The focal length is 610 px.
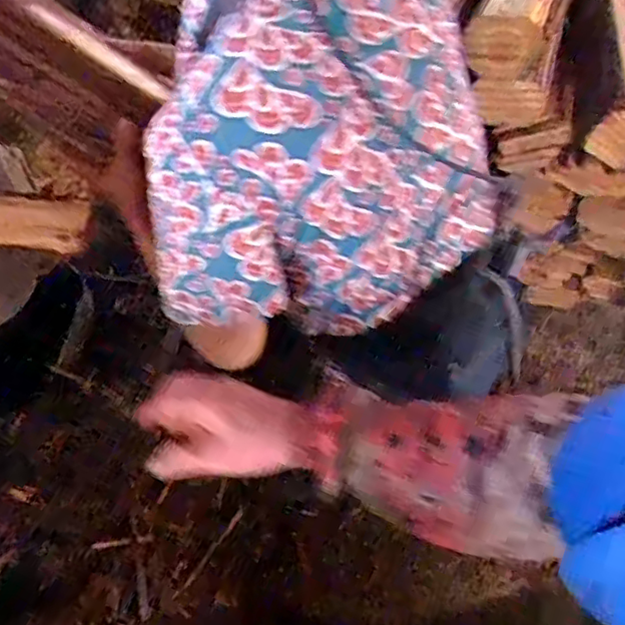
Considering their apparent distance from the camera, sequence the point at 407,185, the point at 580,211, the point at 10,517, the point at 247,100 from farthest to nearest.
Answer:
1. the point at 580,211
2. the point at 10,517
3. the point at 407,185
4. the point at 247,100

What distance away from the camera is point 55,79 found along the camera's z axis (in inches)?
29.16

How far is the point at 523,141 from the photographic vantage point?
1155 mm

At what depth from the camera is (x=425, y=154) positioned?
0.55 metres

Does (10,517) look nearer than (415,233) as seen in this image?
No

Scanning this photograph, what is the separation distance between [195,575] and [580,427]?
1039mm

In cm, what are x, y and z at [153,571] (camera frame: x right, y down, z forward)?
(-31.1, 50.7, 123.6)

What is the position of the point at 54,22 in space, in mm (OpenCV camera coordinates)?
(-315, -355, 743)

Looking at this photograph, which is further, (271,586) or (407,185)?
(271,586)

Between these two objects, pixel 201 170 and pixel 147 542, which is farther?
pixel 147 542

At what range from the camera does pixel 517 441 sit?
42.6cm

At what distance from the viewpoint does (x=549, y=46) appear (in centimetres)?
109.6

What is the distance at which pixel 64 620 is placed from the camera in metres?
1.17

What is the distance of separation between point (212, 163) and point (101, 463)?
94.7 cm

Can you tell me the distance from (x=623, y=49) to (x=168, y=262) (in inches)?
52.19

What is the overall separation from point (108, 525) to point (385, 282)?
886mm

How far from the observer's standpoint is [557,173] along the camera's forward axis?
1193 millimetres

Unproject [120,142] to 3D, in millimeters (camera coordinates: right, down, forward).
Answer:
(-231, -205, 738)

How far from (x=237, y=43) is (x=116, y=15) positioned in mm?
2078

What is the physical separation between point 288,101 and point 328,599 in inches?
43.17

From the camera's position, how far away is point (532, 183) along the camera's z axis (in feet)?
4.04

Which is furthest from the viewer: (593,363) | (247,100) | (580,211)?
(593,363)

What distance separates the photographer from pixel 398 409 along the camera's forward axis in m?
0.46
